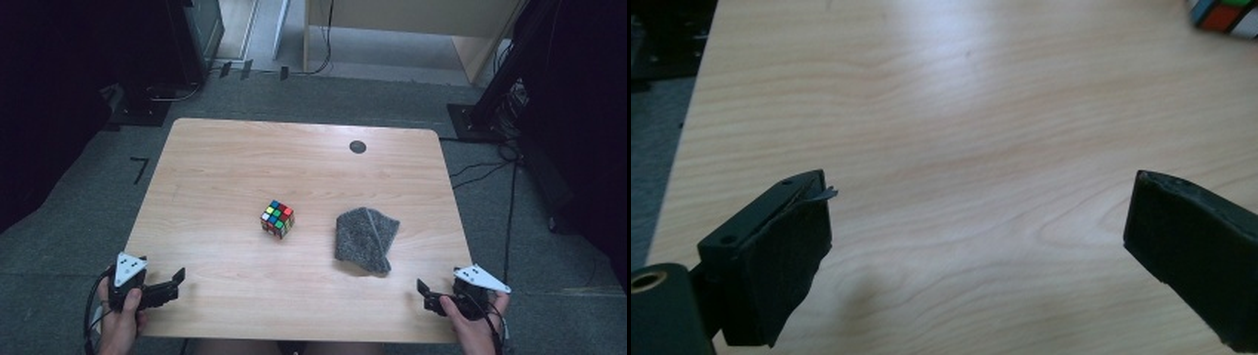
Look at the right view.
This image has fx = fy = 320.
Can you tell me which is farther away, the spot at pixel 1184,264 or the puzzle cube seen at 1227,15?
puzzle cube seen at 1227,15
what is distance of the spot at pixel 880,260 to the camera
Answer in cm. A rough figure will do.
12
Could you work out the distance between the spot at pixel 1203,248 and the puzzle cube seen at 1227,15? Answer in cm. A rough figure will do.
21
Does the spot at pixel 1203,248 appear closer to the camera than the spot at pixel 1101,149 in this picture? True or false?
true
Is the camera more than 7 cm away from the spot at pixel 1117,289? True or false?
true
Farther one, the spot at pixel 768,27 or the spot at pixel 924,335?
spot at pixel 768,27
